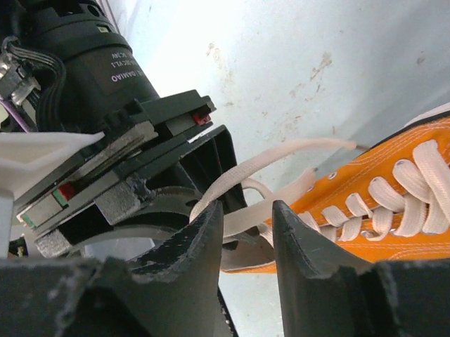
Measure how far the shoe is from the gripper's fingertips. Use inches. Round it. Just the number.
4
